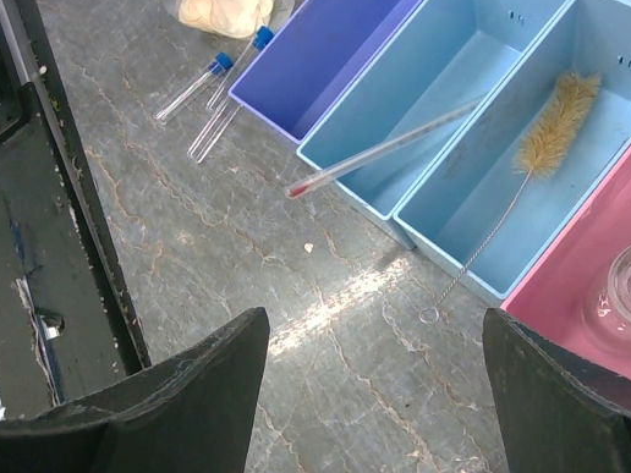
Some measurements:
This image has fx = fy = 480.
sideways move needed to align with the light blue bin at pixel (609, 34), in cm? right: 13.4 cm
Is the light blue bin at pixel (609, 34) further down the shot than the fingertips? no
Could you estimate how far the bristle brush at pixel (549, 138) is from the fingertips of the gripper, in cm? 18.3 cm
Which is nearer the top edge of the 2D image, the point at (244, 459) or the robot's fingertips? the robot's fingertips
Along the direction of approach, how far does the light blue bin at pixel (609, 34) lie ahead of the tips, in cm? 19.1 cm
